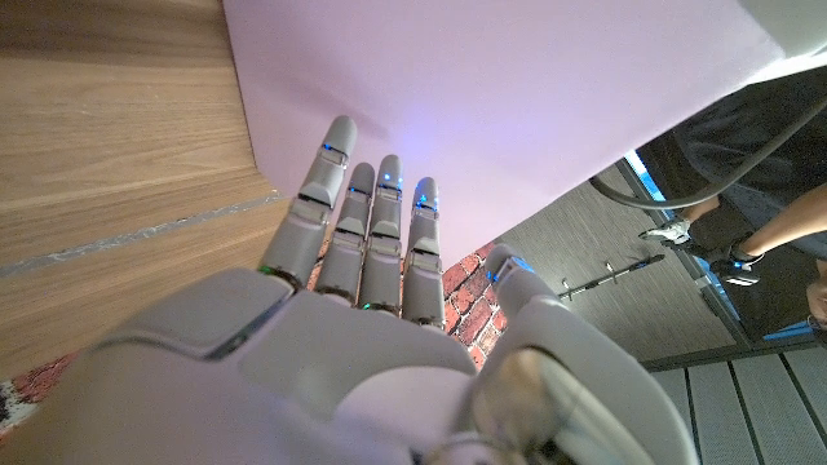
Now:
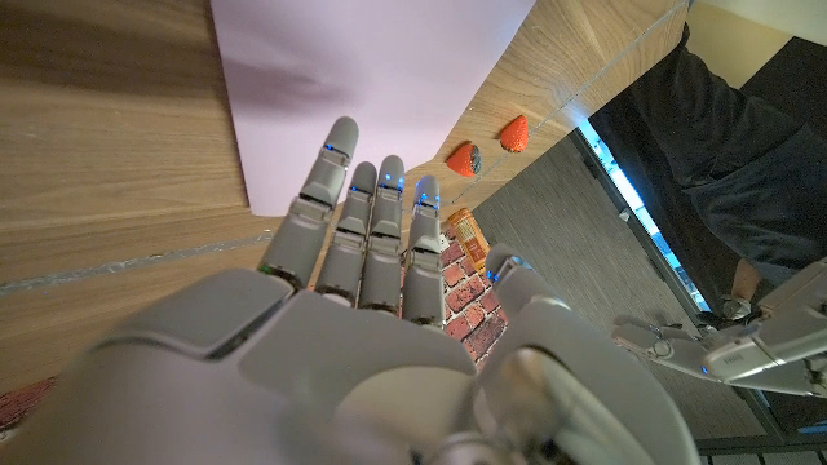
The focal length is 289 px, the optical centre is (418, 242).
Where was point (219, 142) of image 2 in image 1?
[230, 107]
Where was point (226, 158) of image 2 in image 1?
[237, 122]
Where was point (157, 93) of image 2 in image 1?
[179, 65]
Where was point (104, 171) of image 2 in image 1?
[139, 141]
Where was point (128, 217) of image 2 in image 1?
[158, 183]
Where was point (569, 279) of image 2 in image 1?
[559, 222]
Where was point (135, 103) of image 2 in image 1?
[162, 76]
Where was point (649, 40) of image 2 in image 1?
out of view
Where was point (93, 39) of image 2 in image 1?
[130, 21]
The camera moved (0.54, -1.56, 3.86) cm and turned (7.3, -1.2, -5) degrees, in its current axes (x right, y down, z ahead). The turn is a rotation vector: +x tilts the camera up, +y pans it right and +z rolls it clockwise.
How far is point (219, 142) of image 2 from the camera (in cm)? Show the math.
In image 1: (230, 107)
Lens distortion: small, but non-square pixels can throw off triangulation
Estimated depth ≈ 20.3 cm
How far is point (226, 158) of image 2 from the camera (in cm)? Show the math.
In image 1: (237, 122)
Lens distortion: small
With the camera's turn undone = (237, 122) rotated by (-7.3, 1.2, 5) degrees = (262, 150)
Disparity in x = 262 - 226 = 36 px
Pixels from centre = 262 - 418 = -156 px
Depth = (focal length · move right - pixels from centre · move ahead) / disparity = (289 · 0.54 - (-156) · 3.86) / 36 = (156.06 - (-602.16)) / 36 = 758.22 / 36 = 21.1 cm
